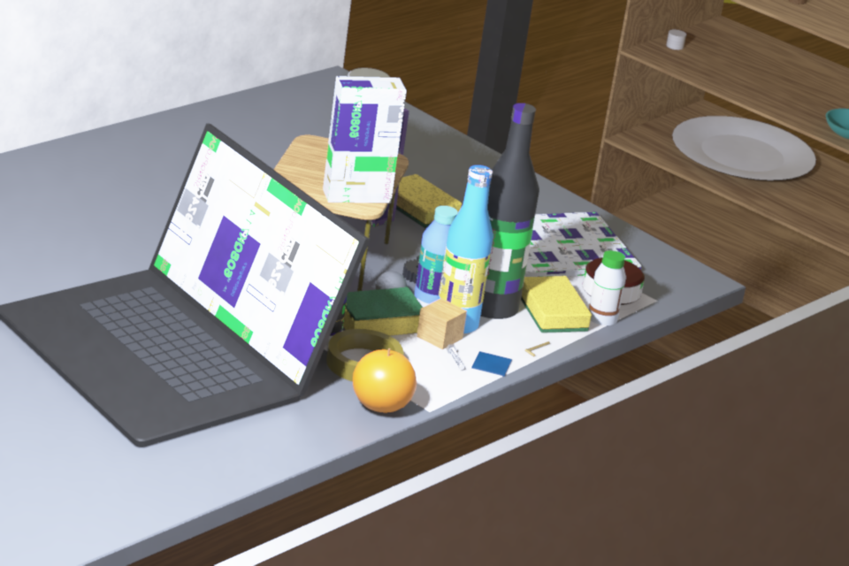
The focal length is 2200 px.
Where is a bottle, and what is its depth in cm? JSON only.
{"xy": [469, 249], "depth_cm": 289.9}
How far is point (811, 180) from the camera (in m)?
3.991
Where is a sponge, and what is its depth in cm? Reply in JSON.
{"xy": [422, 200], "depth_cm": 323.8}
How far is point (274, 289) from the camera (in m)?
2.802
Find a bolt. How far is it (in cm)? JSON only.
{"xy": [455, 355], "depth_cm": 289.0}
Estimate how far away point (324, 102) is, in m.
3.565
